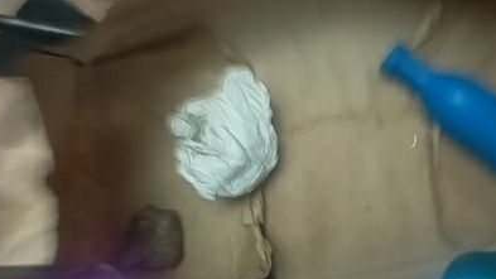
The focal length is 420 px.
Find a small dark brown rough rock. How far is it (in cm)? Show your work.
Location: (153, 236)
Edges: (150, 206), (150, 270)
Size in pixels = 270 - 206 = 64 px
Real size ≈ 3.6 cm
Depth = focal length · real size / size in pixels = 420 · 3.6 / 64 = 23.6 cm
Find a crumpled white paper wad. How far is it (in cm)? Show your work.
Location: (224, 135)
Edges: (181, 177), (270, 104)
Size in pixels = √((270 - 181)² + (177 - 104)²) = 115 px
Real size ≈ 5.7 cm
Depth = focal length · real size / size in pixels = 420 · 5.7 / 115 = 20.8 cm
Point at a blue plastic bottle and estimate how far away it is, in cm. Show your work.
Location: (477, 119)
Edges: (457, 143), (492, 91)
Size in pixels = √((492 - 457)² + (143 - 91)²) = 63 px
Real size ≈ 3.2 cm
Depth = focal length · real size / size in pixels = 420 · 3.2 / 63 = 21.3 cm
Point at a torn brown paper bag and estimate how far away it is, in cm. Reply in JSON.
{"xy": [342, 203], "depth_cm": 23.9}
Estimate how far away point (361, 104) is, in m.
0.239
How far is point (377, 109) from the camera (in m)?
0.238
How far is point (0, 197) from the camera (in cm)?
13.9
